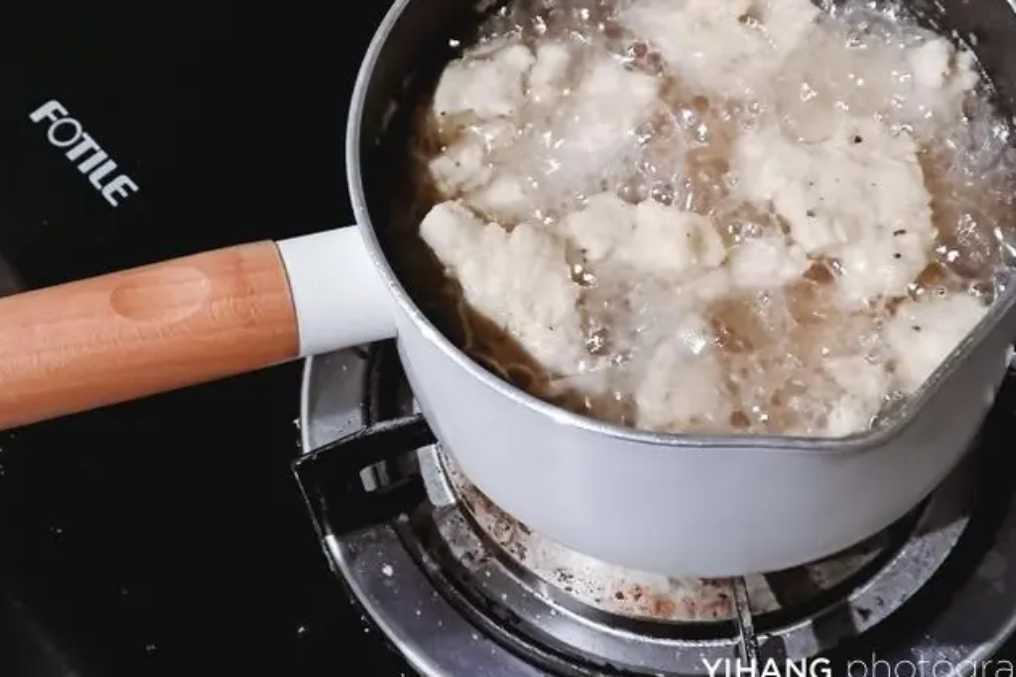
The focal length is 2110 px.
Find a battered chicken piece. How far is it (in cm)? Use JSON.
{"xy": [723, 20], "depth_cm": 58.4}
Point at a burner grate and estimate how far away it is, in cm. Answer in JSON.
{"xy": [678, 643], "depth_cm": 58.1}
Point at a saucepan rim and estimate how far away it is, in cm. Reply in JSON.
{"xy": [715, 439], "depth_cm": 47.1}
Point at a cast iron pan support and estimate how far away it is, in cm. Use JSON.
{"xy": [410, 432], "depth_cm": 59.8}
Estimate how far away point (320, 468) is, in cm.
58.6
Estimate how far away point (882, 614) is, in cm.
58.2
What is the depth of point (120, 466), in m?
0.621
